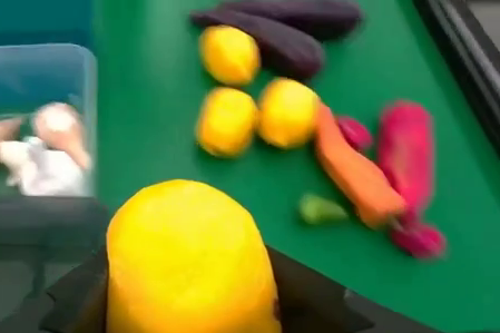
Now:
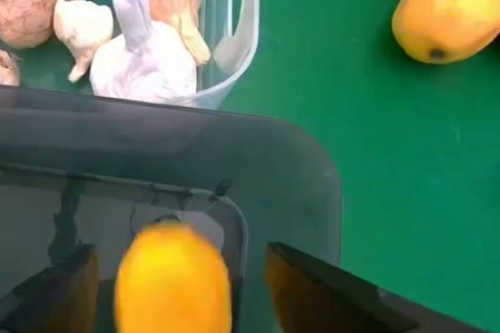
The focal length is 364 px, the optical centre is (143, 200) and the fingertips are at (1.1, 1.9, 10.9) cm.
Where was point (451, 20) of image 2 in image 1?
[214, 135]
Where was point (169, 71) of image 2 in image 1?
[61, 177]
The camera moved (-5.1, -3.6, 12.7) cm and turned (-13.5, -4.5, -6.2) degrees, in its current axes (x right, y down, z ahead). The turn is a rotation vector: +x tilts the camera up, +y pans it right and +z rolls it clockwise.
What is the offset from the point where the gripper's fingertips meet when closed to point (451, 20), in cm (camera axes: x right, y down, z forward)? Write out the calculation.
Match in image 1: (214, 135)
Lens distortion: small
Without the rotation = (214, 135) rotated by (13.5, 4.5, 6.2) degrees = (263, 49)
Shift in x = 263 − 451 = -188 px
Pixels from centre = 263 − 143 = 120 px
Depth = (focal length × move right − pixels from centre × move ahead) ÷ shift = (364 × (-5.1) − 120 × 12.7) ÷ (-188) = (-1856.4 − 1524) ÷ (-188) = -3380.4 ÷ (-188) = 18.0 cm
Right of the camera ≈ 15.4 cm
Down from the camera ≈ -9.1 cm
From the fingertips = (right, down, depth) − fingertips = (15.4, -9.1, 18.0) − (1.1, 1.9, 10.9) = (14.3, -11.0, 7.1) cm
Between the fingers? no
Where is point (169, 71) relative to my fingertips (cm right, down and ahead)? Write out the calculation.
Match in image 1: (61, 177)
Lens distortion: small
Without the rotation = (61, 177) rotated by (13.5, 4.5, 6.2) degrees = (95, 81)
Shift in x = 95 − 169 = -74 px
Pixels from centre = 95 − 143 = -48 px
Depth = (focal length × move right − pixels from centre × move ahead) ÷ shift = (364 × (-5.1) − (-48) × 12.7) ÷ (-74) = (-1856.4 − (-609.6)) ÷ (-74) = -1246.8 ÷ (-74) = 16.8 cm
Right of the camera = (x − centre x) × depth ÷ focal length = (169 − 143) × 16.8 ÷ 364 = 1.2 cm
Down from the camera = (y − centre y) × depth ÷ focal length = (71 − 200) × 16.8 ÷ 364 = -6.0 cm
From the fingertips = (right, down, depth) − fingertips = (1.2, -6.0, 16.8) − (1.1, 1.9, 10.9) = (0.1, -7.9, 5.9) cm
Between the fingers? no
